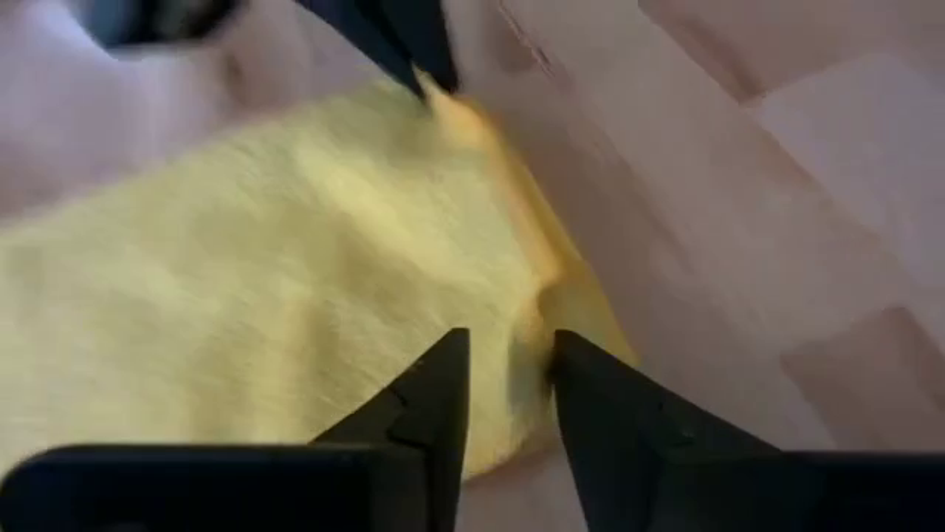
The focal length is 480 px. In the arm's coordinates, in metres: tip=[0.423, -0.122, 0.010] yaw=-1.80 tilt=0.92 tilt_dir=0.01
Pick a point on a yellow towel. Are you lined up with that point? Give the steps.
Yellow towel: pixel (228, 294)
Going straight down, the gripper lands at: (532, 372)
Offset right in the image ≈ -0.097 m
Offset up in the image ≈ 0.033 m
Image right, in the arm's axes = (cos(yaw), sin(yaw)) = (cos(-1.80), sin(-1.80)) = (-0.227, -0.974)
Image up, in the arm's axes = (-sin(yaw), cos(yaw)) = (0.974, -0.227)
Move = offset right × image right + offset up × image up = -0.097 × (-0.227, -0.974) + 0.033 × (0.974, -0.227) = (0.054, 0.087) m
New position = tip + move = (0.423, -0.122) + (0.054, 0.087) = (0.477, -0.035) m
Distance to move = √(0.054² + 0.087²) = 0.102 m
Lined up (within 0.02 m)? 0.102 ≥ 0.02, so no
